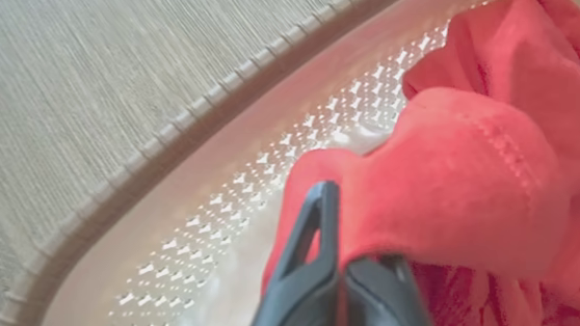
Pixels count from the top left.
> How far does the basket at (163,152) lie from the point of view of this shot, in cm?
16.9 centimetres.
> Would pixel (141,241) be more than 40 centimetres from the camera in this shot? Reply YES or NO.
NO
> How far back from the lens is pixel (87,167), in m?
Maybe 0.340 metres.
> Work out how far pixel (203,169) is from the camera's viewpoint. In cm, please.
It's roughly 18.7 centimetres from the lens.
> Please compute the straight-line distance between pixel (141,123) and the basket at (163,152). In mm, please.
They're about 184 millimetres apart.
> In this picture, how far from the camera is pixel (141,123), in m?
Estimated at 0.343 metres.
